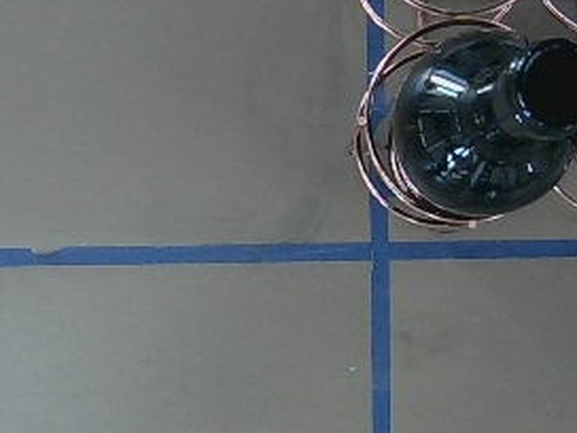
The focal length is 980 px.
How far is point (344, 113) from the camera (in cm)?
53.4
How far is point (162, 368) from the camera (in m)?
0.535
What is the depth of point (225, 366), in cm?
53.5
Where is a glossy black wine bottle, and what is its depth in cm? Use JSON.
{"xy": [495, 105], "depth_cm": 30.1}
